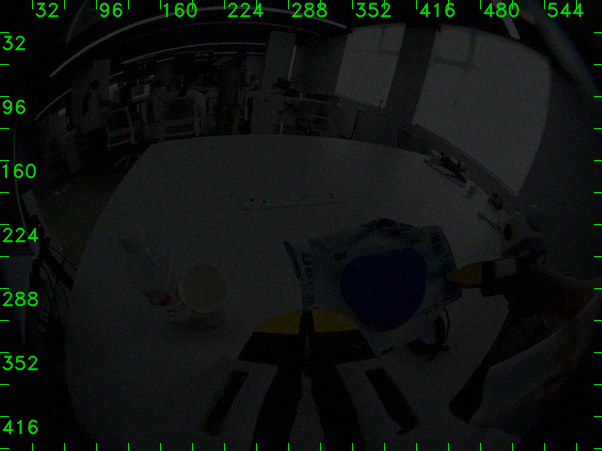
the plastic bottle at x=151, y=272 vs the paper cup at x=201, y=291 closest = plastic bottle
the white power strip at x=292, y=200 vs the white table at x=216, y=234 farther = white power strip
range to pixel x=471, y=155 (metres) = 1.65
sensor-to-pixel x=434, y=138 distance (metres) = 2.05
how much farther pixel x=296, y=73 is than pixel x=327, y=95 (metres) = 1.99
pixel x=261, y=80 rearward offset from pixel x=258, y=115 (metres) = 1.72
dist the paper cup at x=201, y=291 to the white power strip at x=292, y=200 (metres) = 0.33
